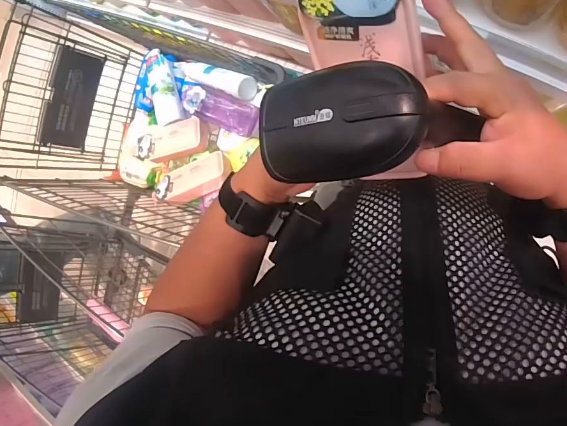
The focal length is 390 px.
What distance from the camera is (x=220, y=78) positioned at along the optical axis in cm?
85.4

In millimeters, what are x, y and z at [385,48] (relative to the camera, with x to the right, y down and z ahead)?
(68, -110, 241)

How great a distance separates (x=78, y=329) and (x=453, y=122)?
1365 mm

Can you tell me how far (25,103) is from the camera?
82.1cm

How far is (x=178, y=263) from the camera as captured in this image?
1.264 ft

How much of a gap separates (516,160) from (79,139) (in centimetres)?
103.9

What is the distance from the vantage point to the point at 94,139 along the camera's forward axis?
101.3 cm

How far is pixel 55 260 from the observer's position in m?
1.059

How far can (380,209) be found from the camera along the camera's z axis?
33.5 centimetres

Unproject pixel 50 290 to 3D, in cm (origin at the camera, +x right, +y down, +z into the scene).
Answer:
(-70.6, 25.7, 101.9)

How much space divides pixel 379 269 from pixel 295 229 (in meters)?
0.108

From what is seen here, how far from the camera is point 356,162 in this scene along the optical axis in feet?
0.681

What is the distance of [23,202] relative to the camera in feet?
6.167

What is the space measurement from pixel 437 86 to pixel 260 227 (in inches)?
8.43

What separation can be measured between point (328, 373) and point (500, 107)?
18.7 centimetres

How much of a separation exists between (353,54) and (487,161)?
0.117 meters

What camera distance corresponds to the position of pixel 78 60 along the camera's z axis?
86.8 cm

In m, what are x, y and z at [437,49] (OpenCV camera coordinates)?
(0.119, -0.126, 0.269)
